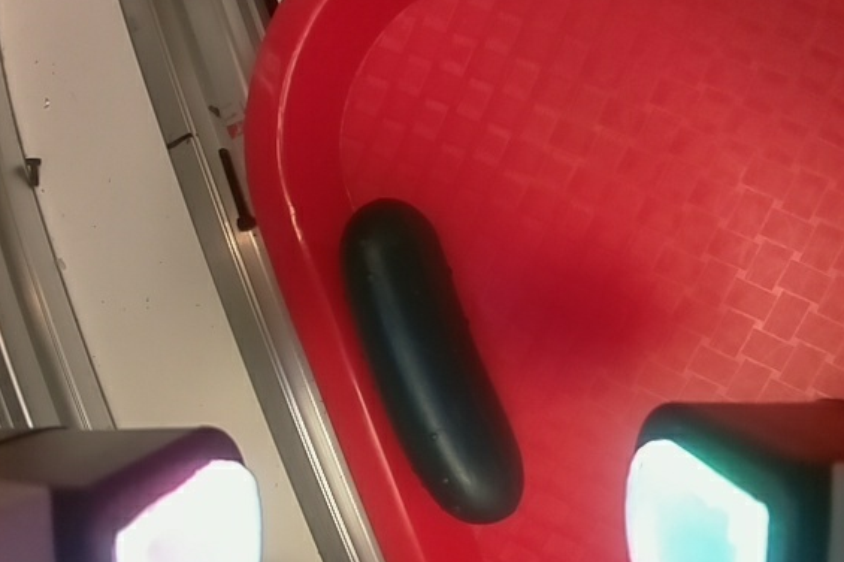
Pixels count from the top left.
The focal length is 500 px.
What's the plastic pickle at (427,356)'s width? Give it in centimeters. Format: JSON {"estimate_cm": 2.2}
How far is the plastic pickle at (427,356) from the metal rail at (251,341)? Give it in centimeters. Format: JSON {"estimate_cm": 6.1}
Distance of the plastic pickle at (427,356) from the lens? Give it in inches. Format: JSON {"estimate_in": 3.9}
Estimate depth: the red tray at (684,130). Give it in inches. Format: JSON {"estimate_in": 4.2}
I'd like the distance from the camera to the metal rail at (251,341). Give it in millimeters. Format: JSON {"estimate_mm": 137}
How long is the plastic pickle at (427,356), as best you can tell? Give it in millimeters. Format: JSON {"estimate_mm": 71}
